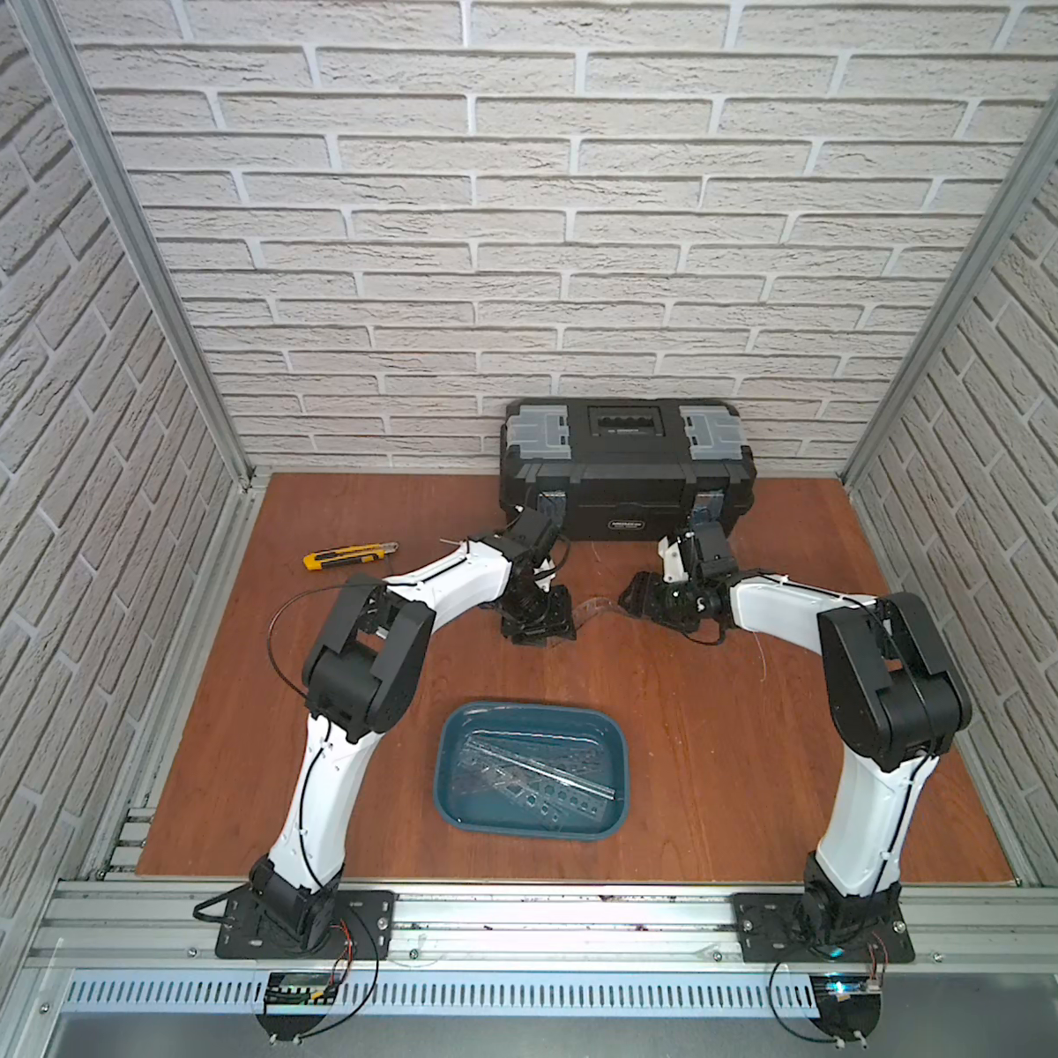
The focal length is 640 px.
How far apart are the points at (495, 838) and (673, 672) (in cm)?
35.7
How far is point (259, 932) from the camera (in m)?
0.745
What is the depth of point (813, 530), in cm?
116.2
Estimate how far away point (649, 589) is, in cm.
92.0
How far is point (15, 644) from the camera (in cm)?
69.9
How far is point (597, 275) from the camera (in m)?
0.961
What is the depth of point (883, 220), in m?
0.899
